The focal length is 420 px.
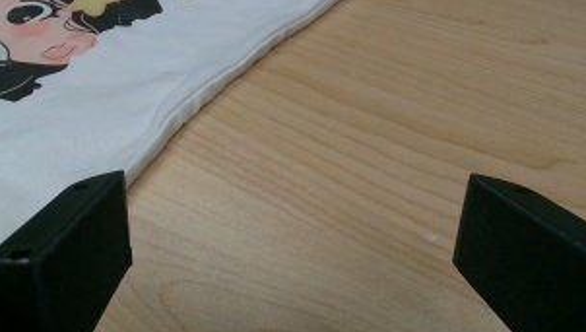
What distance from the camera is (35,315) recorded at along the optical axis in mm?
59

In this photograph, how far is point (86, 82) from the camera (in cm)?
17.8

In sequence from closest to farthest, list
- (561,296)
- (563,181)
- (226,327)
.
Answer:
(561,296), (226,327), (563,181)

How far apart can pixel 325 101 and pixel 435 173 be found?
56mm

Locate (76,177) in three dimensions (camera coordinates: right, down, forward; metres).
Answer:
(-0.076, 0.004, 0.142)

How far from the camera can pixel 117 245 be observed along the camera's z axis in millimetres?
86

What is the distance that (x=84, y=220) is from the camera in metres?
0.072

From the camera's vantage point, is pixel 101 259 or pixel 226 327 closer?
pixel 101 259

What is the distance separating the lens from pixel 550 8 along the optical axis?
10.82 inches

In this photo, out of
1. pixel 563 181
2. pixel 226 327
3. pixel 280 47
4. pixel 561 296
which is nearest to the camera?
pixel 561 296

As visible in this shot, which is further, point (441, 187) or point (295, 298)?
point (441, 187)

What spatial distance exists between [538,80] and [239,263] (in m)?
0.179

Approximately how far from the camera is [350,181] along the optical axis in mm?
162

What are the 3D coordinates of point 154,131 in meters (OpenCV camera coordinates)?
(-0.054, -0.014, 0.159)

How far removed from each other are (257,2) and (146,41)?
7.0 centimetres

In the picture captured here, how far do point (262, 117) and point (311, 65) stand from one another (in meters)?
0.046

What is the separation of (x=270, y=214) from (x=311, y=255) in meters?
0.020

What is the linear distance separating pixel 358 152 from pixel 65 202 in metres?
0.119

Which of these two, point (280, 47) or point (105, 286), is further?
point (280, 47)

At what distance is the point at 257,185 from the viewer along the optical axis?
0.509 ft

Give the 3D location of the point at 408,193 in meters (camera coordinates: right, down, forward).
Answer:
(0.042, 0.010, 0.161)

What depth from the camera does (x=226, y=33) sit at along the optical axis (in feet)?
0.698

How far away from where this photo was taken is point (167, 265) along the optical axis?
0.424 ft
